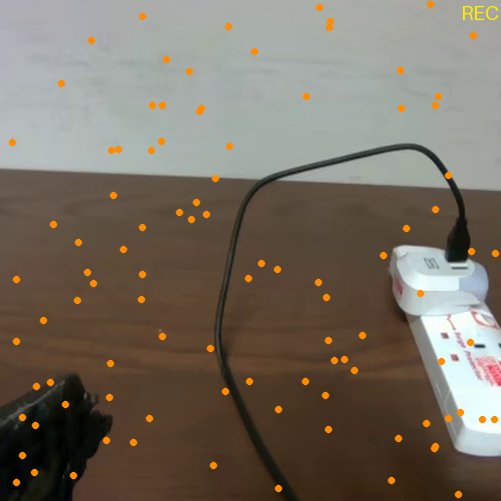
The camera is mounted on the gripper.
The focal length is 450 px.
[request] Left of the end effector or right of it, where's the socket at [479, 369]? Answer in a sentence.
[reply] I'd say right.
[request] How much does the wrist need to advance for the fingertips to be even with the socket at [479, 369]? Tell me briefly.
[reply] About 16 centimeters along the axis.
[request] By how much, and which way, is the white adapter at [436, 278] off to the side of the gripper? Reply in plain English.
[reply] Roughly 10 centimeters to the right for the white adapter at [436, 278].
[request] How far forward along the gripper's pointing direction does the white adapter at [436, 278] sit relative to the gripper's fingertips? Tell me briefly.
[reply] 23 centimeters from the fingertips.
